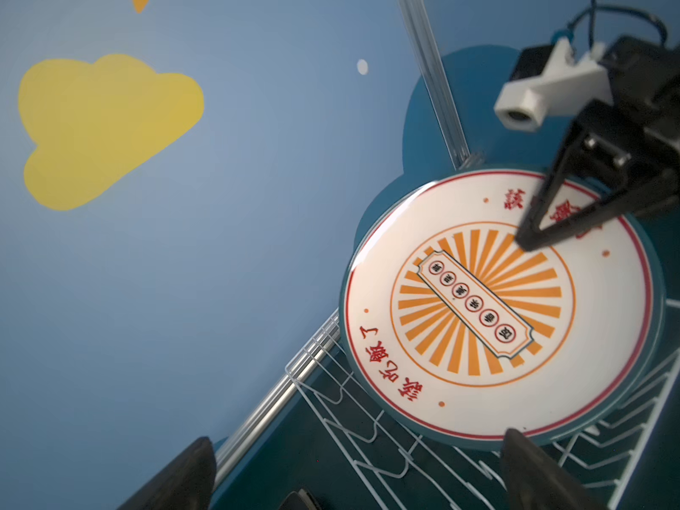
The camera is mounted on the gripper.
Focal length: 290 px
Give me the depth of the point at (x=339, y=121). Measure in centimetres. A rough figure will do. Format: JSON

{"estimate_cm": 58}

Compute the depth of the point at (x=302, y=443) in camera coordinates. Measure in centimetres. A rough figure will do. Format: JSON

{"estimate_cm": 50}

What depth does the camera see the point at (x=342, y=335) at? Measure in centimetres. A rough figure will do. Format: JSON

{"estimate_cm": 23}

Work out how far the point at (x=479, y=289) is from the camera's viewpoint. Measure in centimetres. A rough figure will do. Format: JSON

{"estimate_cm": 21}

Estimate the distance between the camera and the point at (x=567, y=90). Measure in centimetres. A rough figure will do. Format: JSON

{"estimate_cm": 20}

Please report the distance between the lens and the point at (x=356, y=280). Measure in centimetres. A rough figure will do. Format: JSON

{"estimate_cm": 25}

I'd like to know the distance between the point at (x=339, y=121) and the point at (x=356, y=280). Measure in centimetres. A rough figure will do. Format: JSON

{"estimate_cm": 42}

